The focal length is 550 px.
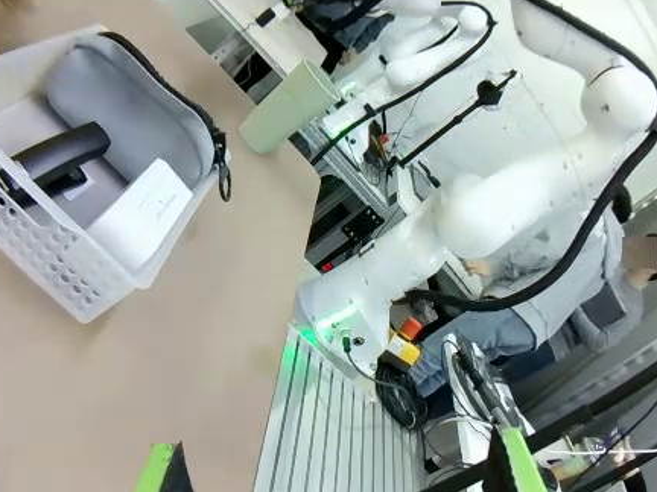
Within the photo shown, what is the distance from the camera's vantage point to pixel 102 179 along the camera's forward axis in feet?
1.724

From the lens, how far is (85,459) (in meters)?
0.320

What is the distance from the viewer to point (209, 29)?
5.049 feet

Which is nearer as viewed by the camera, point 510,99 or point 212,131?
point 212,131

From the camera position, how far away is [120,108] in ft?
1.674

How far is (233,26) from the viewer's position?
4.848 ft

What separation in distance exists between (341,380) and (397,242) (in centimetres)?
27.7

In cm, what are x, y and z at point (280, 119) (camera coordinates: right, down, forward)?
(-7.8, -21.1, 89.1)

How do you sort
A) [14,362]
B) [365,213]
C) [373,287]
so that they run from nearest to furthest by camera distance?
1. [14,362]
2. [373,287]
3. [365,213]

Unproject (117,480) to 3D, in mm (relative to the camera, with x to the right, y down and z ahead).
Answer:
(-143, 158, 330)

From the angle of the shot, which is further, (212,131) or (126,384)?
(212,131)

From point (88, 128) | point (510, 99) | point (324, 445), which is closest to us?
point (88, 128)

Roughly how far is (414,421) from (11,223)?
3.142 feet

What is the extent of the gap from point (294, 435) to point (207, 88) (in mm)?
601

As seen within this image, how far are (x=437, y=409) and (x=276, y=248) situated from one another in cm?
66.2

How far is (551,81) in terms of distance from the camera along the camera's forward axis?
2553 millimetres

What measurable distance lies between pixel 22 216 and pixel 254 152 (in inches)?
23.31

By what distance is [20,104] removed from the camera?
18.96 inches

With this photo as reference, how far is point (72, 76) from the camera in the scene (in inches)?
19.32

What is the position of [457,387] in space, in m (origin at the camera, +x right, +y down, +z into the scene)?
(0.296, 0.320, 1.198)

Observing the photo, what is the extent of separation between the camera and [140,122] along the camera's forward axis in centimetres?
51.7

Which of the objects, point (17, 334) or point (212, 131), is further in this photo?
point (212, 131)

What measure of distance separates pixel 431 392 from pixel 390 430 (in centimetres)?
21.7
